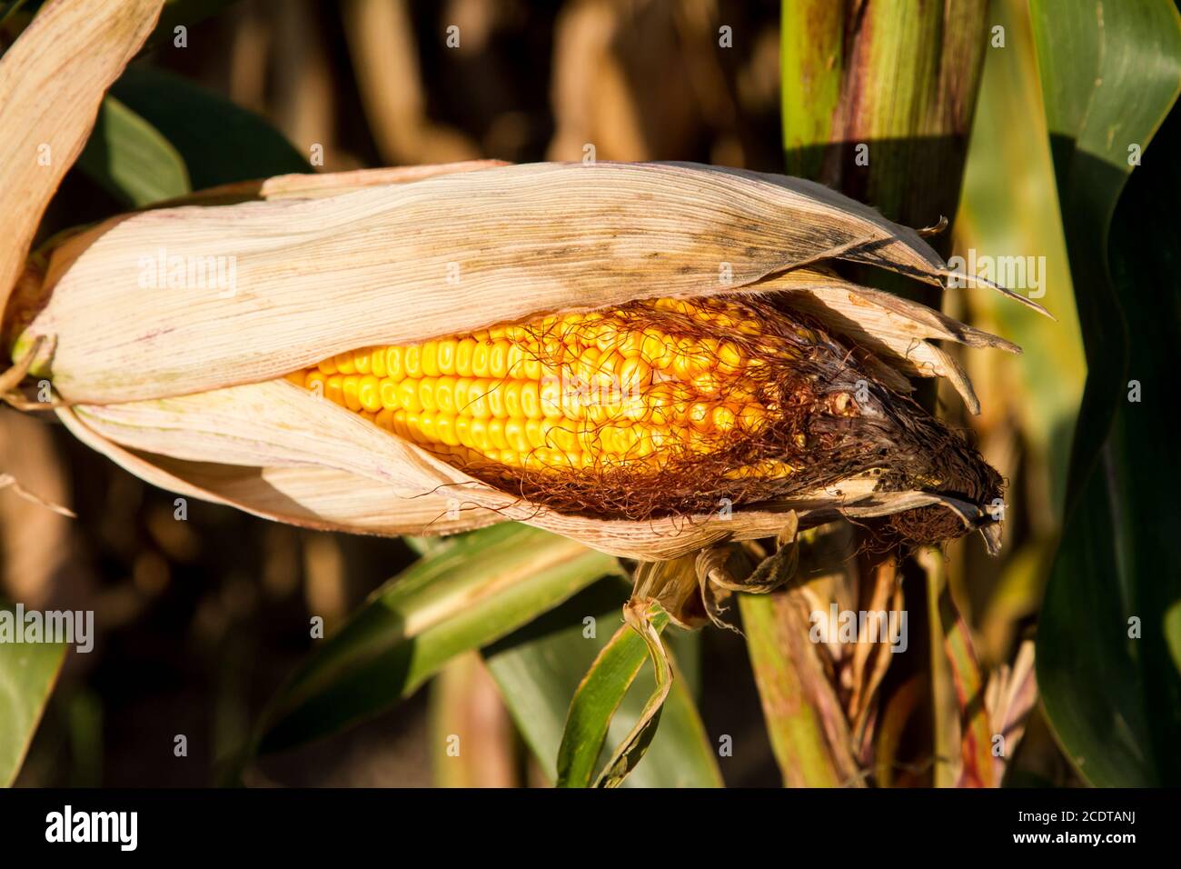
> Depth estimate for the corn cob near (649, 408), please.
26.3 cm
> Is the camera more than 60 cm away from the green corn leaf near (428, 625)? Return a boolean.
false
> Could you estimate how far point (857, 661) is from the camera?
33.2 cm
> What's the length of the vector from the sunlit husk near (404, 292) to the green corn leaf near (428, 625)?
12.8 cm
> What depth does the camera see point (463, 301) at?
27.0 cm
